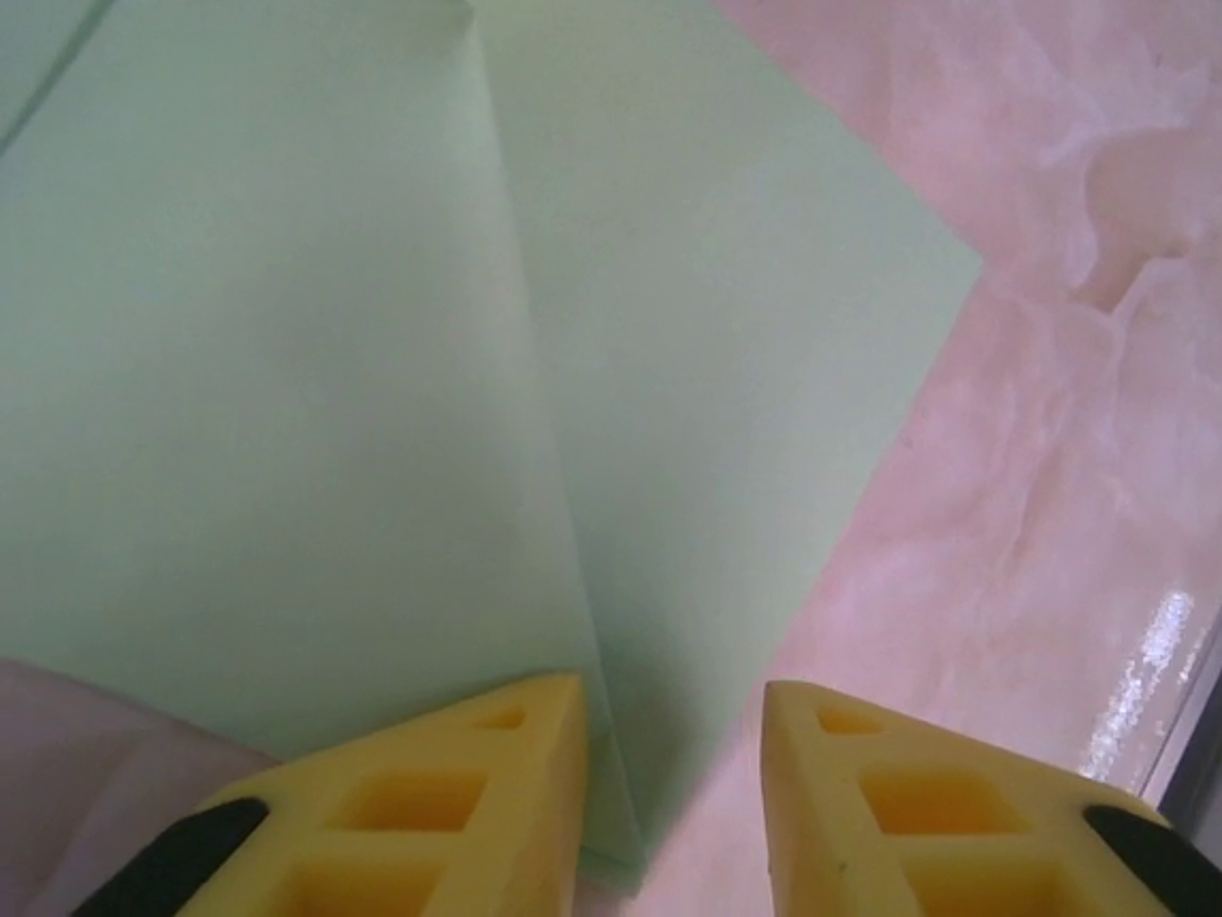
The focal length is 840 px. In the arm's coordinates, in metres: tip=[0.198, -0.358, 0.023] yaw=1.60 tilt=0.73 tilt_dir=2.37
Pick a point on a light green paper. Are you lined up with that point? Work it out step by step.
Light green paper: pixel (286, 517)
Where the gripper would land if lowered vertically: (635, 697)
Error right in the image ≈ -0.039 m
Error up in the image ≈ 0.024 m
Image right, in the arm's axes = (cos(yaw), sin(yaw)) = (cos(1.60), sin(1.60)) = (-0.029, 1.000)
Image up, in the arm's axes = (-sin(yaw), cos(yaw)) = (-1.000, -0.029)
Move = error right × image right + error up × image up = -0.039 × (-0.029, 1.000) + 0.024 × (-1.000, -0.029) = (-0.023, -0.040) m
Goal = tip + move = (0.198, -0.358) + (-0.023, -0.040) = (0.175, -0.398) m
Length of the move = √((-0.023)² + (-0.040)²) = 0.046 m
Lined up (within 0.02 m)? 0.046 ≥ 0.02, so no
